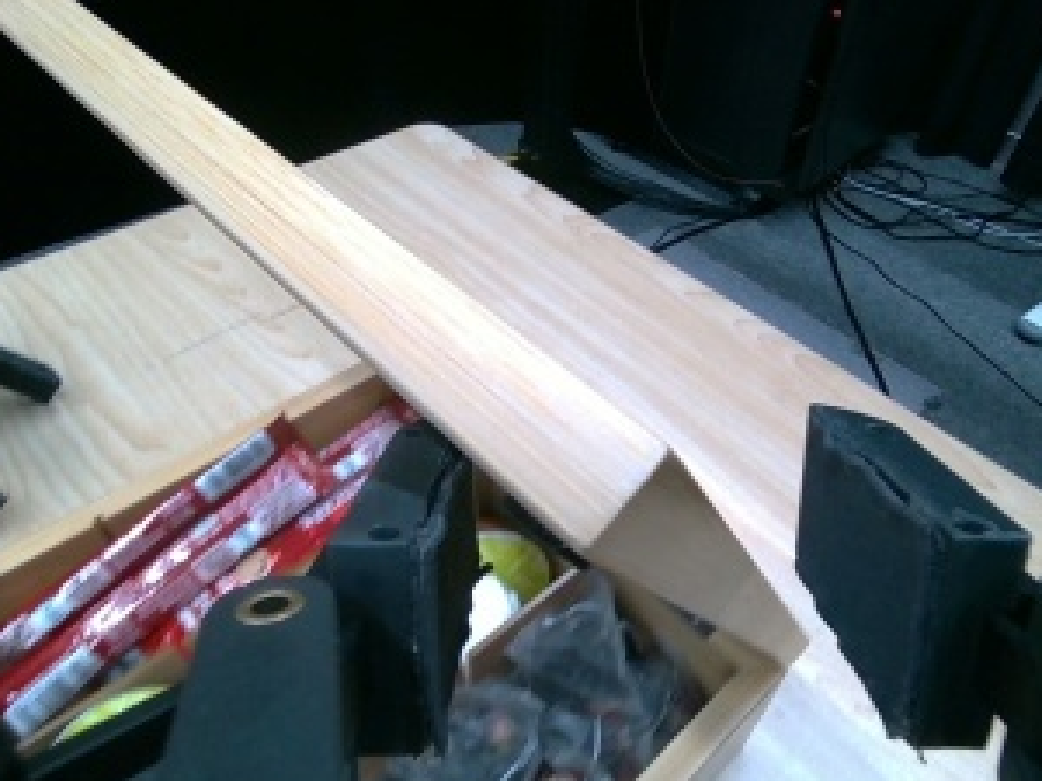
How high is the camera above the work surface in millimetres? 323 millimeters
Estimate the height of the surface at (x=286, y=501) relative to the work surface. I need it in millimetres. 61 millimeters
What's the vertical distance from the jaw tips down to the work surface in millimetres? 237 millimeters
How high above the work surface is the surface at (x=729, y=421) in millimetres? 0 millimeters
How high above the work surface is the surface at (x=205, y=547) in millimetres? 59 millimeters
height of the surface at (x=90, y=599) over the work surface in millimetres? 56 millimeters
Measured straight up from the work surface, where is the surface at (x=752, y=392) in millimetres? 0 millimeters
